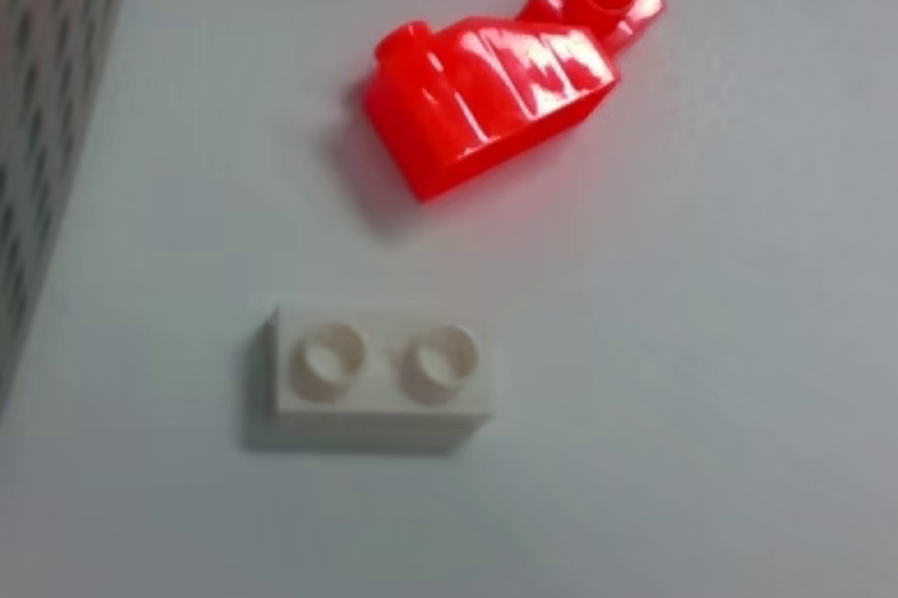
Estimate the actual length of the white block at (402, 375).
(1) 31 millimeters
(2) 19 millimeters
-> 1
